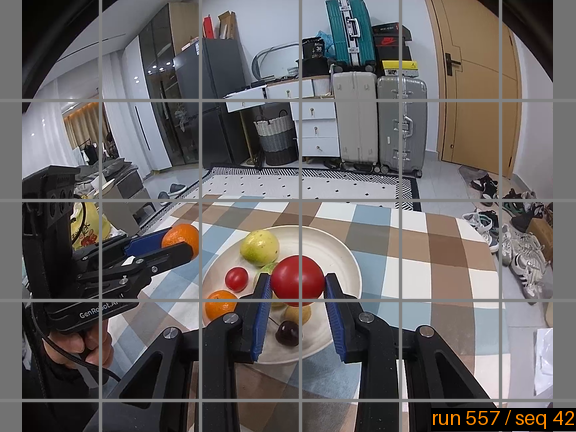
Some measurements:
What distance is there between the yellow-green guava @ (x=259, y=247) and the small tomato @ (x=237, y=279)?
54 mm
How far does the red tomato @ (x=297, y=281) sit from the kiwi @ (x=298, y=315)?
118 mm
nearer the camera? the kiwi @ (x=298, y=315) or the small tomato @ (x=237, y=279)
the kiwi
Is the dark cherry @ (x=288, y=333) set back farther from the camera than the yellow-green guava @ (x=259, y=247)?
no
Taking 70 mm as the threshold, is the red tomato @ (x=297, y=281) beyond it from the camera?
yes
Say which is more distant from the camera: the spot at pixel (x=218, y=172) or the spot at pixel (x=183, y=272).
the spot at pixel (x=218, y=172)
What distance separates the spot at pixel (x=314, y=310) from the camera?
237 mm
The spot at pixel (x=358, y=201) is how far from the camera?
1327 mm
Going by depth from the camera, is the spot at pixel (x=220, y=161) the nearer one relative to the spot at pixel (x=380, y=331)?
no
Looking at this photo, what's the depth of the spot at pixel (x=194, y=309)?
261 mm
